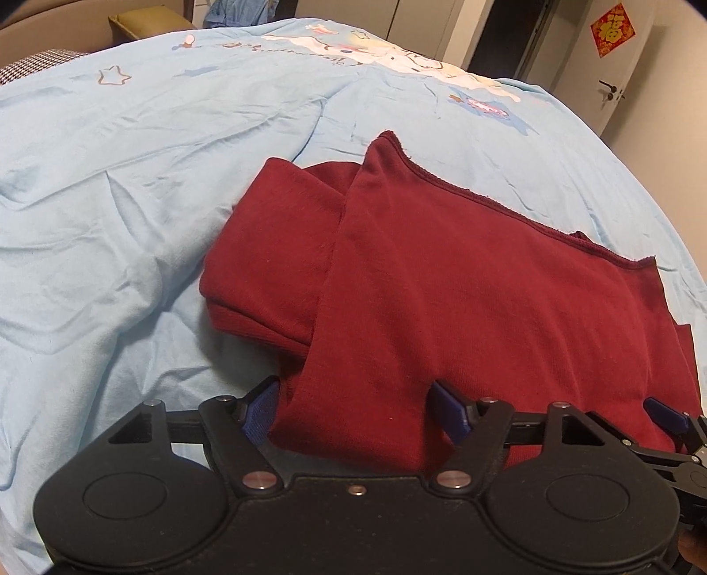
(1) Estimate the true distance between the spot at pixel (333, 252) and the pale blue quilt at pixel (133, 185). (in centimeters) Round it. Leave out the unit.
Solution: 17
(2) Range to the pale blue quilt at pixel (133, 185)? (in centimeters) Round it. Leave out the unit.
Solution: 20
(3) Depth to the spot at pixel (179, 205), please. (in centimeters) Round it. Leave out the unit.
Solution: 19
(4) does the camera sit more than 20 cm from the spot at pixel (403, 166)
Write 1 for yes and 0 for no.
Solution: 1
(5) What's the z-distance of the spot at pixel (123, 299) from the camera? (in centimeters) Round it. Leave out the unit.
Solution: 13
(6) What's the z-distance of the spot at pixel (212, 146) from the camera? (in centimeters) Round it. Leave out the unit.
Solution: 26
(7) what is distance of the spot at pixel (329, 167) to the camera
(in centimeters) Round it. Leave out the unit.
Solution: 25
